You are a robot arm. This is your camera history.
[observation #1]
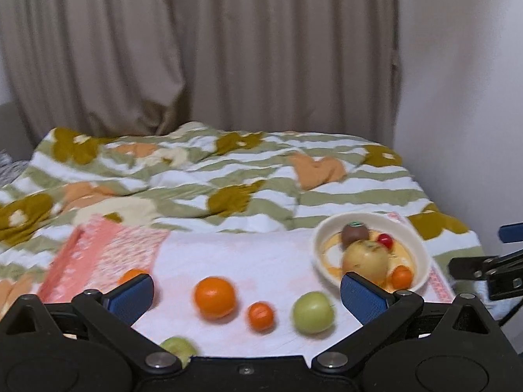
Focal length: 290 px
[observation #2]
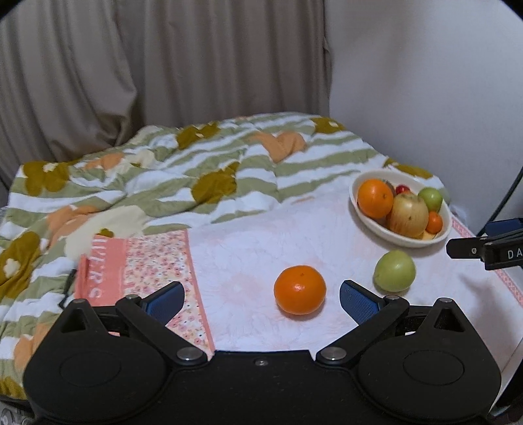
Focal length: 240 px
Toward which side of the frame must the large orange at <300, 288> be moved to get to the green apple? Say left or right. right
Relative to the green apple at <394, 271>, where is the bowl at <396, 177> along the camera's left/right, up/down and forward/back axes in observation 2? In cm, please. 11.2 cm right, 15.6 cm up, 17.2 cm forward
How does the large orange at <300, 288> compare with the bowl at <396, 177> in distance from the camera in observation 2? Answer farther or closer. closer
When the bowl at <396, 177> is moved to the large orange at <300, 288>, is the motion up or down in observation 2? down
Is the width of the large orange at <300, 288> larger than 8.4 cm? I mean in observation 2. no
